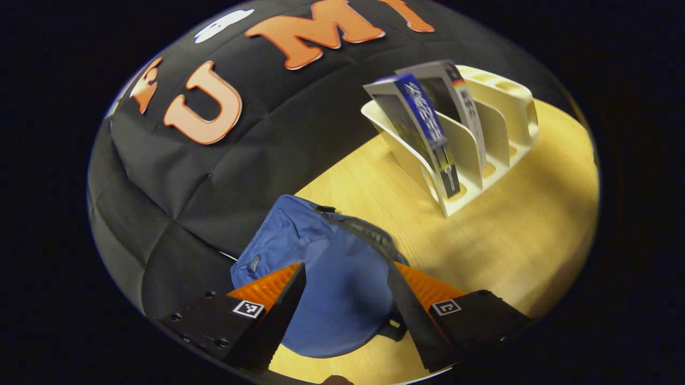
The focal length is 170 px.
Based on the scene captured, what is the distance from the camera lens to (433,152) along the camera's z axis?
0.203 metres

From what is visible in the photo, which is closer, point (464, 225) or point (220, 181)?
point (464, 225)

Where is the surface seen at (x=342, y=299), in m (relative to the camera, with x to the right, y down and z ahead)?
(0.002, 0.162, 0.199)

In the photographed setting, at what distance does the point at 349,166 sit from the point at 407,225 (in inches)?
13.03

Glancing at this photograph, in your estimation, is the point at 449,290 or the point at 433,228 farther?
the point at 433,228

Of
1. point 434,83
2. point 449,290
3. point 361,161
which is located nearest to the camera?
point 449,290

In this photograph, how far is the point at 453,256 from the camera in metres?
0.204

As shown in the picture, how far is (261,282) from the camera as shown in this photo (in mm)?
103

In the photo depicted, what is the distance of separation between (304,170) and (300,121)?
214mm

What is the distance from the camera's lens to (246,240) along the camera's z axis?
703 millimetres

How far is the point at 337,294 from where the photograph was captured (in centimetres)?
20.7

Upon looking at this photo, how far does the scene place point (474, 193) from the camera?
23.3cm

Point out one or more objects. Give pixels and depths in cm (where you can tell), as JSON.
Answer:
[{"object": "cream bookshelf rack", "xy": [503, 112]}, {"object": "blue schoolbag", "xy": [326, 278], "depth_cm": 23.6}, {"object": "wooden table", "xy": [524, 224]}, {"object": "black cloth wall", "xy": [214, 176], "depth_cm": 52.3}]

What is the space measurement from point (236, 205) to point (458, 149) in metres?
0.761

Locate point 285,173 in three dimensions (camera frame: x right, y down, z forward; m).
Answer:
(-0.208, -0.098, 0.611)

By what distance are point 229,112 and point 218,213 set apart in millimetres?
468

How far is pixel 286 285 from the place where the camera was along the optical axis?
0.104 m

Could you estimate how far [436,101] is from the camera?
0.750 feet
